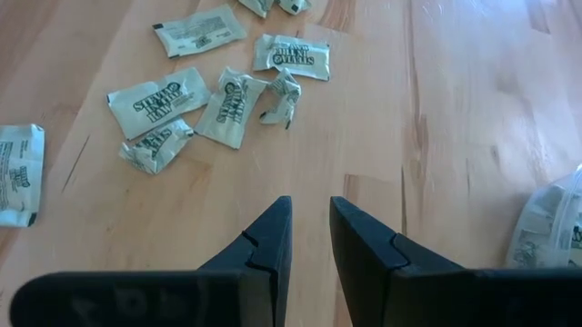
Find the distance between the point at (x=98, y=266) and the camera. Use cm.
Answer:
About 15.7 cm from the camera.
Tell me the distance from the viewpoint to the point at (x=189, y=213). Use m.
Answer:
It's about 0.176 m away.
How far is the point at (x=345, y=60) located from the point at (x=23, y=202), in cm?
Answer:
Around 23.3 cm, point to point.
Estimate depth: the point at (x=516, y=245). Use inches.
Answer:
Somewhere near 8.0 in.
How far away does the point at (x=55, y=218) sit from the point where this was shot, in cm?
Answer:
Maybe 16.0 cm.
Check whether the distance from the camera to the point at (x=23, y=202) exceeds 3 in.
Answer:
yes
